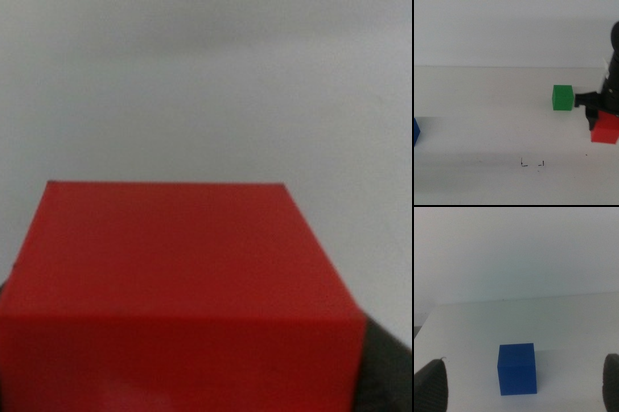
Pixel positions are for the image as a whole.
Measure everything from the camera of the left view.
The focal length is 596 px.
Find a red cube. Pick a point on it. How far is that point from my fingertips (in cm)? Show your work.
Where the fingertips would meet: pixel (164, 332), depth ≈ 11.9 cm
Red cube: pixel (177, 293), depth ≈ 9.3 cm
Forward = object depth - fingertip depth = 9.3 - 11.9 = -2.6 cm
Right of the fingertips ≈ 0.1 cm
Down from the fingertips ≈ -1.3 cm
Total distance = sqrt(forward^2 + right^2 + down^2) = sqrt((-2.6)^2 + 0.1^2 + (-1.3)^2) = 2.9 cm
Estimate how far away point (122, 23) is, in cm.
19.3
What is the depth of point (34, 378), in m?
0.089
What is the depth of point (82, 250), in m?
0.106
